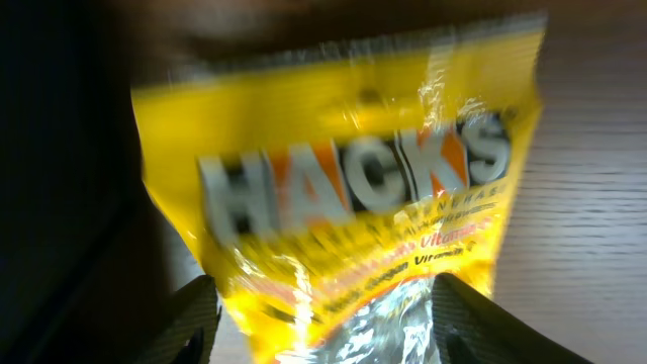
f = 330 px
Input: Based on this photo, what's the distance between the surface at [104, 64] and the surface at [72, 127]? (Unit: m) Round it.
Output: Best guess: 0.02 m.
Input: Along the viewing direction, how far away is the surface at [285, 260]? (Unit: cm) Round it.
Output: Approximately 8 cm.
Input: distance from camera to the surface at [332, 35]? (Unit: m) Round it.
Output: The camera is 0.10 m from the surface at [332, 35].
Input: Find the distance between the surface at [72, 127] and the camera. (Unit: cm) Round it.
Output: About 9 cm.
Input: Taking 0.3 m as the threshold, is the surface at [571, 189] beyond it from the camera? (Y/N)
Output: N
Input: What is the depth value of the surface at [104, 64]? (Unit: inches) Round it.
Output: 4 in or so.
